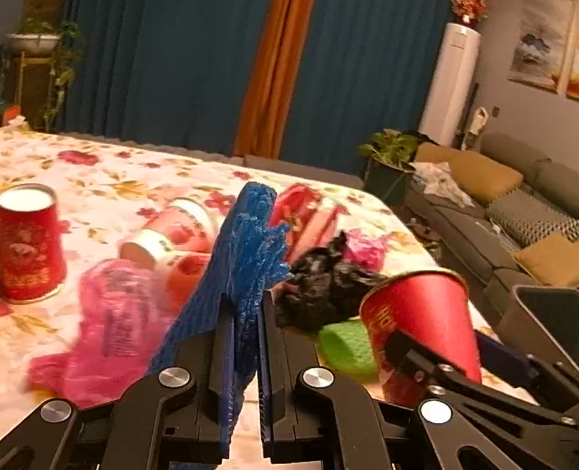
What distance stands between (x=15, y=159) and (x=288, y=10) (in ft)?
9.175

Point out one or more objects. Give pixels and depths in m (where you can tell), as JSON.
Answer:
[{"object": "blue foam net", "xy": [244, 252]}, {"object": "black bag", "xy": [325, 283], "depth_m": 0.328}]

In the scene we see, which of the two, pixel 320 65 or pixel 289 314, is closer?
pixel 289 314

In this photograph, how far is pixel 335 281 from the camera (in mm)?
327

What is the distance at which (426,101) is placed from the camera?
10.575 ft

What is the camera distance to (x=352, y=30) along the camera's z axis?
283.0 cm

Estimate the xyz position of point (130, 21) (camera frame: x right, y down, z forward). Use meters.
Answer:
(-1.202, -1.663, 2.443)

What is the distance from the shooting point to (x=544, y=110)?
2290 millimetres

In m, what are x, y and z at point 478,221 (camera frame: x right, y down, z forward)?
(1.111, -0.062, 2.046)

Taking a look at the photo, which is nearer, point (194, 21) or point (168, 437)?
point (168, 437)

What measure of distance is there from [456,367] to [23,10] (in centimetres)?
259.2

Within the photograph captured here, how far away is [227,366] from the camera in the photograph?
0.276 ft

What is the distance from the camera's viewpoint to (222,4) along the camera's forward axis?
100.49 inches

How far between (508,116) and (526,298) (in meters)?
2.915

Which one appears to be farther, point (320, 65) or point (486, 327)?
point (320, 65)

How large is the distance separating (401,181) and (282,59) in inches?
78.63

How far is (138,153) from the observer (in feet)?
2.084

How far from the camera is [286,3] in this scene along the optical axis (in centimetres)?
264.3
